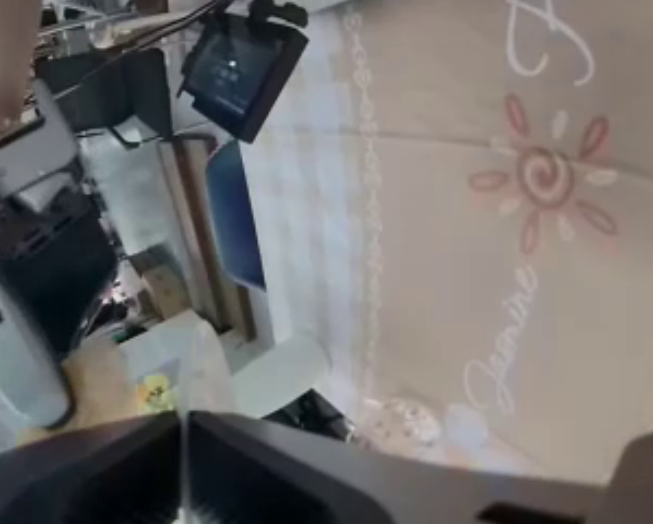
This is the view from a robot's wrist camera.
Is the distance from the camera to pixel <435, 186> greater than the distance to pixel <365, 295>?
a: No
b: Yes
a
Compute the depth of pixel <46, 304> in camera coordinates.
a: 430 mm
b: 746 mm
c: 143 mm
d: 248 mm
c
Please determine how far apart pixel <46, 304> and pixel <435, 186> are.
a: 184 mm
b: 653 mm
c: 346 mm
c
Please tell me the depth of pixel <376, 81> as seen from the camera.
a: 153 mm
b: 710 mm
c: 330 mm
c
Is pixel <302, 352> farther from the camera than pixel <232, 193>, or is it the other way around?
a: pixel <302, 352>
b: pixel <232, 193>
b
